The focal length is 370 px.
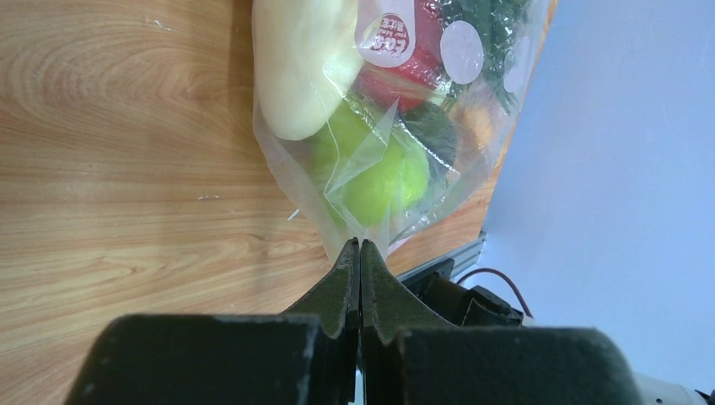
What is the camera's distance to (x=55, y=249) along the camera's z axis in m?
0.152

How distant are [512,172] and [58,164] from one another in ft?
2.491

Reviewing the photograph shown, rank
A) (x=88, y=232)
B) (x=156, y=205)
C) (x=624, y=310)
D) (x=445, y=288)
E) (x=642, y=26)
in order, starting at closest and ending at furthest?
(x=88, y=232) → (x=156, y=205) → (x=445, y=288) → (x=642, y=26) → (x=624, y=310)

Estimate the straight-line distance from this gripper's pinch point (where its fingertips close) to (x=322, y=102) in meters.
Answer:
0.071

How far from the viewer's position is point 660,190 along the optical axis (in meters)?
0.630

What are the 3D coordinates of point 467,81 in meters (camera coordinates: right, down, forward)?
(0.055, -0.067, 0.194)

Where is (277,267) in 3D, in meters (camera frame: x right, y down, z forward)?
(-0.065, 0.046, 0.274)

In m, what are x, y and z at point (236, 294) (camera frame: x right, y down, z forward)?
(-0.087, 0.060, 0.248)

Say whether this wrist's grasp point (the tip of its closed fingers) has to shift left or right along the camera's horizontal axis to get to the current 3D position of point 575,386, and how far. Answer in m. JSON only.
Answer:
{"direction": "right", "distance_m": 0.020}

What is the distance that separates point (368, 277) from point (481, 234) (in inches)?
28.73

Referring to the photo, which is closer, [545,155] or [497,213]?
[545,155]

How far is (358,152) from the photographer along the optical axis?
17.8 centimetres

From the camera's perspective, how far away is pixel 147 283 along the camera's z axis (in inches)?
7.56

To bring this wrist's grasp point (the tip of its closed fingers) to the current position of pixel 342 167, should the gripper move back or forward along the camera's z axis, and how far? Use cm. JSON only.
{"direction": "forward", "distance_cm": 2.8}

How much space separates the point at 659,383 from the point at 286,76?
52.1cm

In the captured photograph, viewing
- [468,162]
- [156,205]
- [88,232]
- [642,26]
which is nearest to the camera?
[88,232]

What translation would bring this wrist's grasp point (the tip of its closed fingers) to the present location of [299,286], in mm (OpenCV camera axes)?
(-52, 50, 154)

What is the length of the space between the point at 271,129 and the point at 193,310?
128 millimetres

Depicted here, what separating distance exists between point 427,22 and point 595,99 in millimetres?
642

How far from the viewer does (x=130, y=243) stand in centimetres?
17.7

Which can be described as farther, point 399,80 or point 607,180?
point 607,180

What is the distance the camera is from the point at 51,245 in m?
0.151

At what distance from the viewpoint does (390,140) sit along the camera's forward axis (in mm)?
183

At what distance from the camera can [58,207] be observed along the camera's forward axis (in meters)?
0.148

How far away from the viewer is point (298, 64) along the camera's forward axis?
15.9 cm

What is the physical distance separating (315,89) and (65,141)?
0.103 metres

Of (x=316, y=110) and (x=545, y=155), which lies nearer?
(x=316, y=110)
